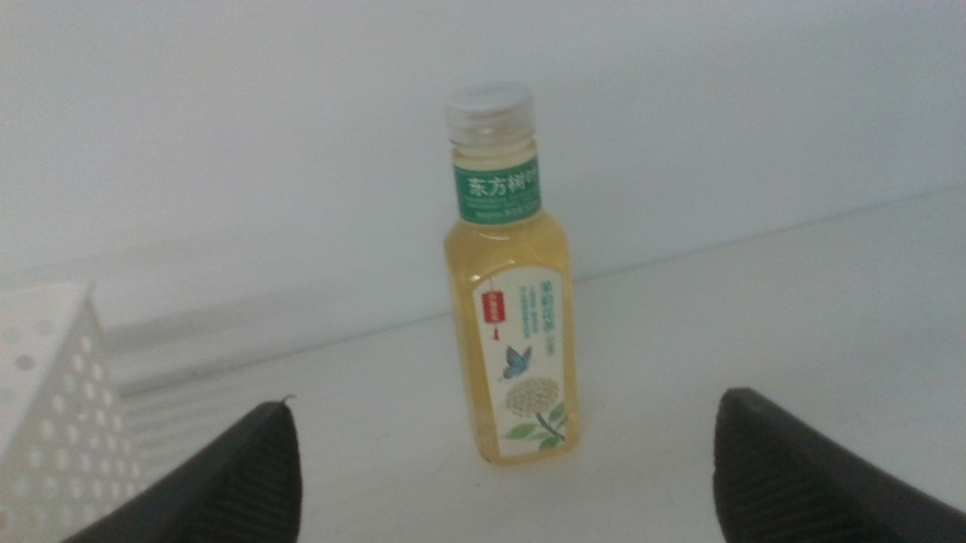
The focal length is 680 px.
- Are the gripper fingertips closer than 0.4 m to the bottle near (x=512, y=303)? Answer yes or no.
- Yes.
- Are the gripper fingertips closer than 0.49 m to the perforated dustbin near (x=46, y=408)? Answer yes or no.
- Yes.
